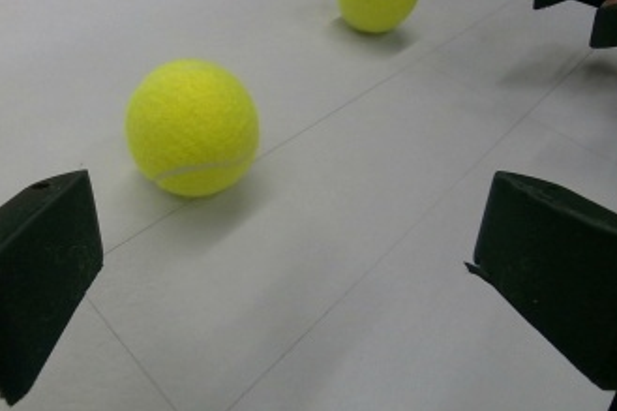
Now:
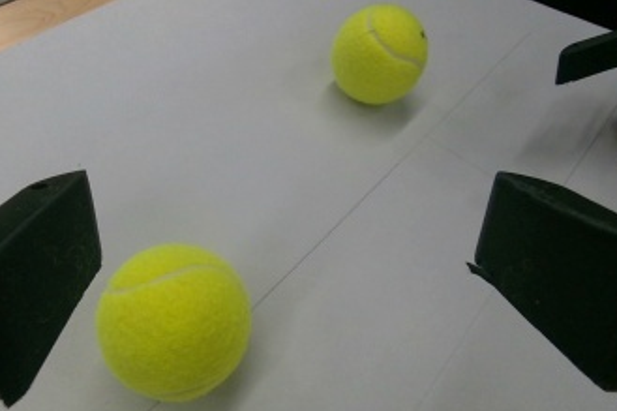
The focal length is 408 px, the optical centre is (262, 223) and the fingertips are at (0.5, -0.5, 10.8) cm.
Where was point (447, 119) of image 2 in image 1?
[438, 50]
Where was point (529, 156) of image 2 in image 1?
[510, 82]
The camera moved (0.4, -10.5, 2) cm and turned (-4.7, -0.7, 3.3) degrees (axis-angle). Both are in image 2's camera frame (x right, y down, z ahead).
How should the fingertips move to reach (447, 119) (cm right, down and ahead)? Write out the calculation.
Same point in image 1: (438, 50)
Lens distortion: small
With the camera's turn undone = (438, 50) rotated by (4.7, 0.7, -3.3) degrees = (440, -3)
Parallax in y = -3 − 119 = -122 px
Pixels from centre = -3 − 223 = -226 px
Depth = (focal length × move down − pixels from centre × move ahead) ÷ parallax = (408 × (-10.5) − (-226) × 2) ÷ (-122) = (-4284 − (-452)) ÷ (-122) = -3832 ÷ (-122) = 31.4 cm
Right of the camera = (x − centre x) × depth ÷ focal length = (447 − 262) × 31.4 ÷ 408 = 14.2 cm
Down from the camera = (y − centre y) × depth ÷ focal length = (119 − 223) × 31.4 ÷ 408 = -8.0 cm
From the fingertips = (right, down, depth) − fingertips = (14.2, -8.0, 31.4) − (0.5, -0.5, 10.8) = (13.7, -7.5, 20.6) cm
Would the fingertips close on that exact spot? no
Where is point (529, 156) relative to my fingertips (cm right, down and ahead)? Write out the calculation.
Same point in image 1: (510, 82)
Lens distortion: small
With the camera's turn undone = (510, 82) rotated by (4.7, 0.7, -3.3) degrees = (516, 27)
Parallax in y = 27 − 156 = -129 px
Pixels from centre = 27 − 223 = -196 px
Depth = (focal length × move down − pixels from centre × move ahead) ÷ parallax = (408 × (-10.5) − (-196) × 2) ÷ (-129) = (-4284 − (-392)) ÷ (-129) = -3892 ÷ (-129) = 30.2 cm
Right of the camera ≈ 20.0 cm
Down from the camera ≈ -5.0 cm
From the fingertips = (right, down, depth) − fingertips = (20.0, -5.0, 30.2) − (0.5, -0.5, 10.8) = (19.5, -4.5, 19.4) cm
Would the fingertips close on that exact spot? no
